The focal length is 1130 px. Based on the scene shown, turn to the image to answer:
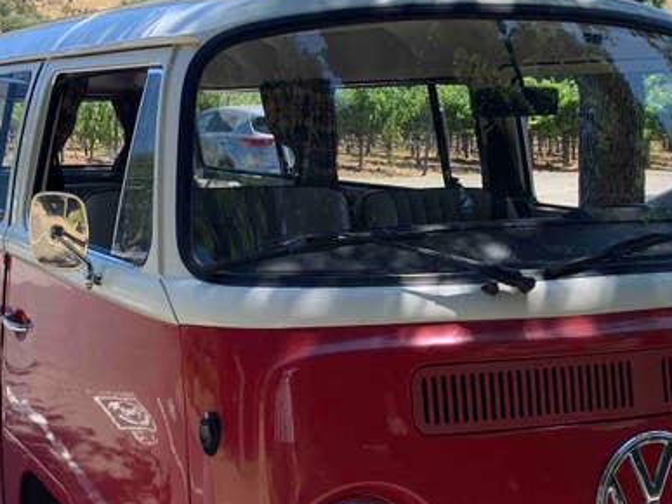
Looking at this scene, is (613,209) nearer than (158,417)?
No

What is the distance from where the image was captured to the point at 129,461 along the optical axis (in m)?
2.60

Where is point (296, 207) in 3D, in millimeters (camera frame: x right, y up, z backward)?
(-96, 104, -2677)

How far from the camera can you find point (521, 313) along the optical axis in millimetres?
2465

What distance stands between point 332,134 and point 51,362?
101cm

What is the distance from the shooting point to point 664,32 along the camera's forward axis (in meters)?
3.37

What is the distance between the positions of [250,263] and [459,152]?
3.29 feet

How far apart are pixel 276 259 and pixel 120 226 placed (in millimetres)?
533

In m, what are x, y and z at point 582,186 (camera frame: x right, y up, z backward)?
(0.69, 0.19, -3.33)

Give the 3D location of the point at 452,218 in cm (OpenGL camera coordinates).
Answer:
(30, 9, -303)

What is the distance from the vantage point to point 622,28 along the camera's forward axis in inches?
129

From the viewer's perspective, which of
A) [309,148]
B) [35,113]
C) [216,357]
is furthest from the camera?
[35,113]

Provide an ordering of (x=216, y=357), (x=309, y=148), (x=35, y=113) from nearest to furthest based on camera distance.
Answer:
1. (x=216, y=357)
2. (x=309, y=148)
3. (x=35, y=113)

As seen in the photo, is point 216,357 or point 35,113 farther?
point 35,113

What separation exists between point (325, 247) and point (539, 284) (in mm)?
466

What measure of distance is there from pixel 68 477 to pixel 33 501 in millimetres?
589

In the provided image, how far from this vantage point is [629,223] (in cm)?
304

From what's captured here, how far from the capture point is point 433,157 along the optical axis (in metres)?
3.33

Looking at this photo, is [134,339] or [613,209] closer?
[134,339]

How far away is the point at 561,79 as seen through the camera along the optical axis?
332cm

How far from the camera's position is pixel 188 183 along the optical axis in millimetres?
2582

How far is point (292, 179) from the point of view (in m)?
2.80

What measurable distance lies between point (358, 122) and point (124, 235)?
0.70m
